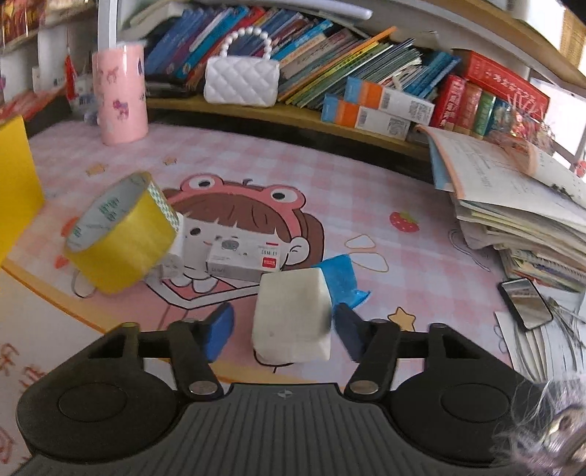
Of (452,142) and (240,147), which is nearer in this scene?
(452,142)

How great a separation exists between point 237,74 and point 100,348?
438 millimetres

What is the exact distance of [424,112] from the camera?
1.164 feet

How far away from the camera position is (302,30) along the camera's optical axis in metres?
0.359

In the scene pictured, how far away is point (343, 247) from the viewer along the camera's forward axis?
0.248 meters

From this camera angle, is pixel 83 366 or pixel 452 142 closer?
pixel 83 366

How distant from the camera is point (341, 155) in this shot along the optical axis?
1.323 ft

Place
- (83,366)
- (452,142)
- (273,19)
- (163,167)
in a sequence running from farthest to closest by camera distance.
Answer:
(273,19), (163,167), (452,142), (83,366)

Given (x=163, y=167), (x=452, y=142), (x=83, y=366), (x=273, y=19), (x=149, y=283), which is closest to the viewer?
(x=83, y=366)

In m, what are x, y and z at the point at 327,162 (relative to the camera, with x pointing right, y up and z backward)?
(0.066, 0.117, -0.379)

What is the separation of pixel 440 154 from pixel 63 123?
767 mm

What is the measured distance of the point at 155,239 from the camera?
0.168 meters

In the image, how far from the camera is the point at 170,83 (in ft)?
1.482

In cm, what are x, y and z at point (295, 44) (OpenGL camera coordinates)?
(2.1, 33.8, -37.6)

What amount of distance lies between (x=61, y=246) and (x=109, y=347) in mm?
207

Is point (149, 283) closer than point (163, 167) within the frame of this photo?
Yes

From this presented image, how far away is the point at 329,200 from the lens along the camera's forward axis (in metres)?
0.304

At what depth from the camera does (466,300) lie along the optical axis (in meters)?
0.214

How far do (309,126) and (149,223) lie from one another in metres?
0.325

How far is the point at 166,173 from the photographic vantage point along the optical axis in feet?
1.015

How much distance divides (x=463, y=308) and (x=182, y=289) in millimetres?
242

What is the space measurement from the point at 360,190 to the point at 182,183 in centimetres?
21.6

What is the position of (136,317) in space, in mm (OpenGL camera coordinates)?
(-103, -52, -167)
